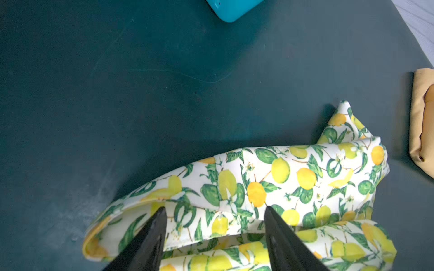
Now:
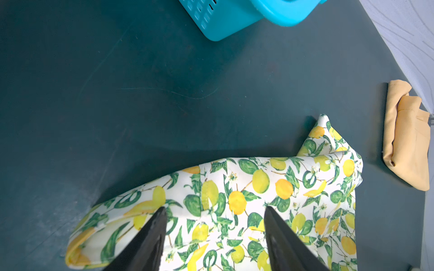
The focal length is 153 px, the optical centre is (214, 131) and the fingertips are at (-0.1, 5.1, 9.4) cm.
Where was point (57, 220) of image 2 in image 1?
[69, 203]
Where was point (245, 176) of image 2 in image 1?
[263, 165]
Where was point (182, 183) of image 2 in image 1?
[198, 172]
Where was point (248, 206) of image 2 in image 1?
[268, 198]
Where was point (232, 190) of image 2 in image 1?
[250, 181]
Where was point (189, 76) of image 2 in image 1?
[202, 59]
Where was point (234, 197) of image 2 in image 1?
[253, 188]
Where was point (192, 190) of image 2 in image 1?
[208, 180]
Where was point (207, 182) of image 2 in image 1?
[223, 172]
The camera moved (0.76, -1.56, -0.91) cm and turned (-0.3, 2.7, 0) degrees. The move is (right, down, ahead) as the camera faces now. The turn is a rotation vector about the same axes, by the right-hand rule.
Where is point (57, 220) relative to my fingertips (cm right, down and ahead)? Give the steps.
In image 1: (69, 203)
Lens distortion: small
Corrected for the turn = (69, 203) rotated by (0.3, -2.7, 0) degrees = (55, 205)
Shift in y = 205 - 220 = -15 px
Pixels from centre = 205 - 131 = 74 px
Depth = (focal length × move down - pixels from centre × move ahead) / shift = (153 × (-1.56) - 74 × (-0.91)) / (-15) = (-238.68 - (-67.34)) / (-15) = -171.34 / (-15) = 11.4 cm
Right of the camera ≈ -11.8 cm
Down from the camera ≈ 6.2 cm
From the fingertips = (right, down, depth) - fingertips = (-11.8, 6.2, 11.4) - (-0.1, 5.1, 9.4) = (-11.7, 1.1, 2.0) cm
Would closing now pinch that exact spot? no
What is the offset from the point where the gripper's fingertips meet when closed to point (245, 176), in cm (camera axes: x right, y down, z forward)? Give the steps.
In image 1: (263, 165)
Lens distortion: small, but non-square pixels can throw off triangulation
Depth ≈ 15.5 cm
Right of the camera ≈ 3.1 cm
Down from the camera ≈ 4.2 cm
From the fingertips = (right, down, depth) - fingertips = (3.1, 4.2, 15.5) - (-0.1, 5.1, 9.4) = (3.2, -0.9, 6.1) cm
Would closing now pinch that exact spot? no
